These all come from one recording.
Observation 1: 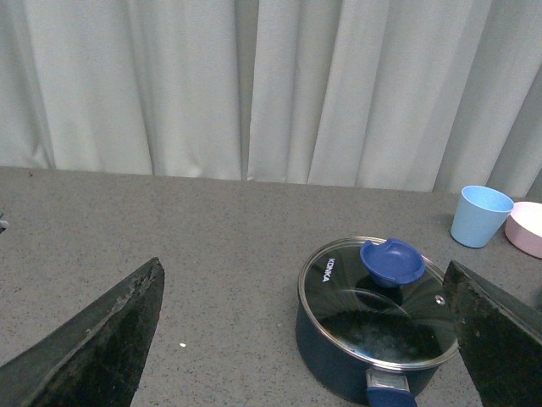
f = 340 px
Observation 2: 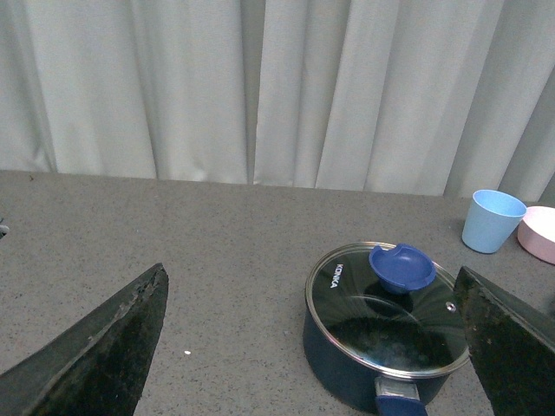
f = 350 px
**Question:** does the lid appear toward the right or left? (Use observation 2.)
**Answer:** right

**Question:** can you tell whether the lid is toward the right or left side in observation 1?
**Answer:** right

